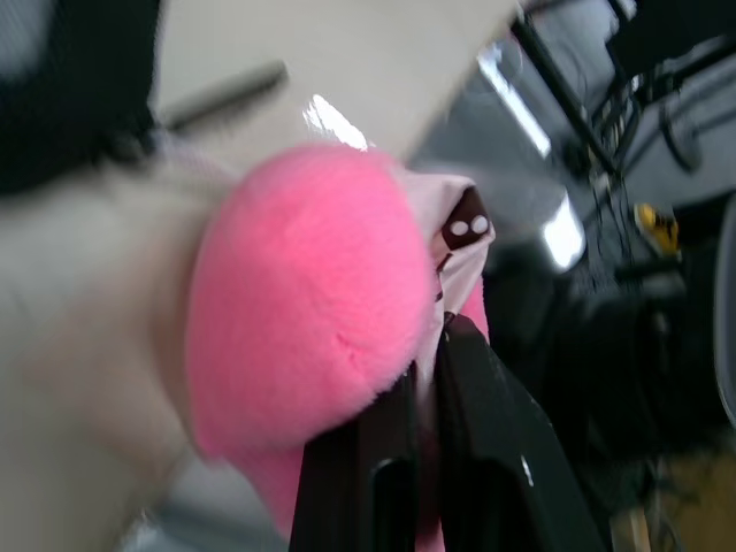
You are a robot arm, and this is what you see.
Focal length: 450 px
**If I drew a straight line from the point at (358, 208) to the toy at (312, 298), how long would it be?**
1.5 centimetres

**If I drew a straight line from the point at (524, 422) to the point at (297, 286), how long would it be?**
3.7 centimetres

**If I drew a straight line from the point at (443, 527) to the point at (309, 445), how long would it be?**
2.4 centimetres

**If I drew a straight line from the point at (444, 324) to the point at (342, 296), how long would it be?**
2.1 centimetres

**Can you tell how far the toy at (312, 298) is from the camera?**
6.2 centimetres

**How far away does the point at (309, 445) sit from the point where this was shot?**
5.9 centimetres

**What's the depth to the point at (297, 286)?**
6.3 centimetres

